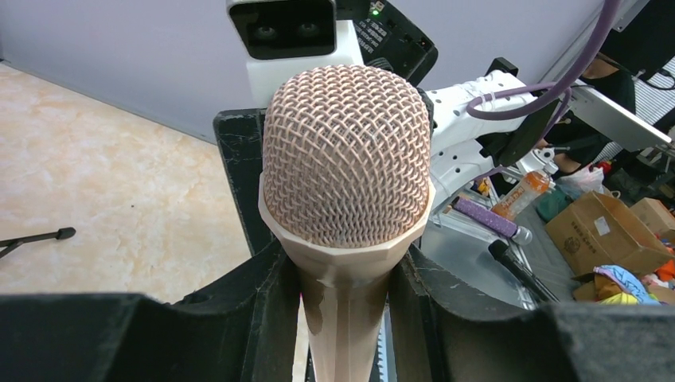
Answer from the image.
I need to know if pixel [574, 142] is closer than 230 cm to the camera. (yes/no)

yes

